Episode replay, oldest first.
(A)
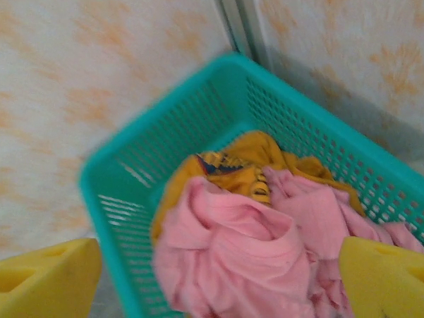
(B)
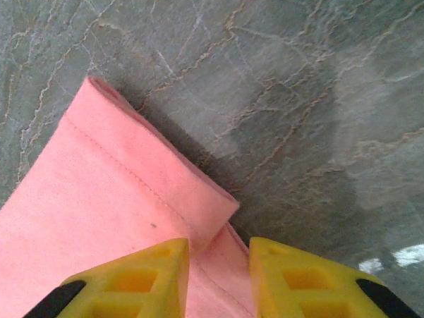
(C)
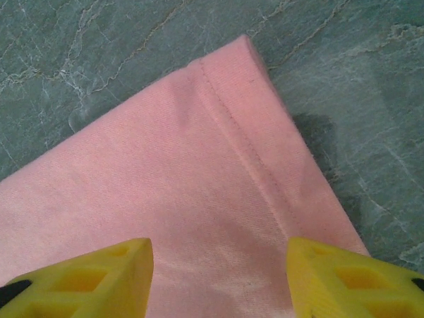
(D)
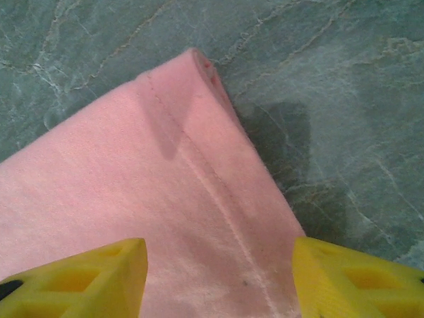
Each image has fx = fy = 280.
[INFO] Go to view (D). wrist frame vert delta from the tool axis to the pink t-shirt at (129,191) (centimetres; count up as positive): 1.6
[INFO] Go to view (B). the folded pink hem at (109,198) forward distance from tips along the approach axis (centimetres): 1.3
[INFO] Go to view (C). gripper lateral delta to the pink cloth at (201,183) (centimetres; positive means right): -0.7
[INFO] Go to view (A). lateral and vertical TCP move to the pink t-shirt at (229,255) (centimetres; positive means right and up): (1.0, -12.4)
